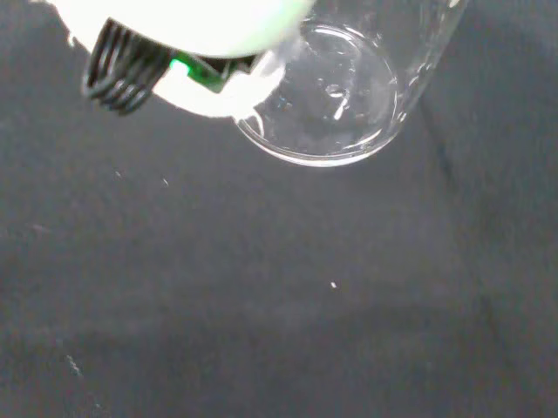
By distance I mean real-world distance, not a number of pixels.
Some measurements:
dist pixel [447, 175] to pixel [45, 231] ... 18.0 cm.
pixel [322, 21] distance to camera ... 31.1 cm.
pixel [45, 231] distance from viewpoint ... 22.7 cm.
pixel [419, 181] depth (from camera) ... 24.7 cm.
pixel [53, 389]/pixel [493, 185] farther from lens ... Pixel [493, 185].
camera range to pixel [155, 266] ... 21.9 cm.
pixel [447, 175] distance from viewpoint ... 24.9 cm.
